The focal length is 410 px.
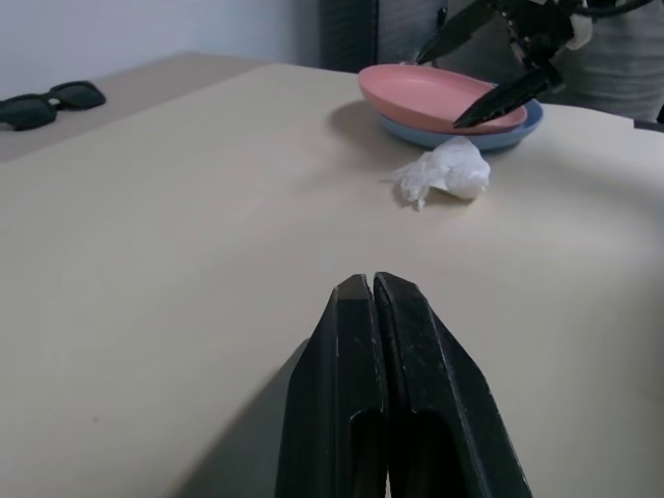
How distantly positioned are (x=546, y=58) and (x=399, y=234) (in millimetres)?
201

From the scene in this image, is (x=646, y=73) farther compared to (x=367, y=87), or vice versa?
(x=646, y=73)

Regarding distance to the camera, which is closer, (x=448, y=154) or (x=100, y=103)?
(x=448, y=154)

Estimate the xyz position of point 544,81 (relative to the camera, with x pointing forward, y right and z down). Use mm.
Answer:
(343, 176, -142)

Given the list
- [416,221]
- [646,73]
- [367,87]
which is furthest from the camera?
[646,73]

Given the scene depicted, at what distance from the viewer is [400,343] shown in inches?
2.64

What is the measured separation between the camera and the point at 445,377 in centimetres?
6.2

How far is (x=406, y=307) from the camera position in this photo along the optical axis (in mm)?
75

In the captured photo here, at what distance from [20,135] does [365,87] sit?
404 mm

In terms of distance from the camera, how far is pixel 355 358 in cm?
6.4

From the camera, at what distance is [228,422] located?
0.611 feet

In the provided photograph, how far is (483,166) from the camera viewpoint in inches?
13.08

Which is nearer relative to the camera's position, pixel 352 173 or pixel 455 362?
pixel 455 362

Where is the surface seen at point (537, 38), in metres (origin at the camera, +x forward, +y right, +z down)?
(0.337, 0.168, -0.175)

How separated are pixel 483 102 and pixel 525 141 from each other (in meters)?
0.100

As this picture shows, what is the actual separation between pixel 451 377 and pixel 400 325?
0.040 ft

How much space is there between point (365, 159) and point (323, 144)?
2.14 inches

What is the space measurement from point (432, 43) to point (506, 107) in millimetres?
92

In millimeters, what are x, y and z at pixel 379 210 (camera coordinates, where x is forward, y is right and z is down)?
(335, 37, -33)

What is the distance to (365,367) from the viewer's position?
0.207 feet

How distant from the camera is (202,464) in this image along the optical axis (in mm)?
171

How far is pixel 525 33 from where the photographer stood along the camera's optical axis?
33.9 centimetres

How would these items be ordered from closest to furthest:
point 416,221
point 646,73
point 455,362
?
point 455,362
point 416,221
point 646,73
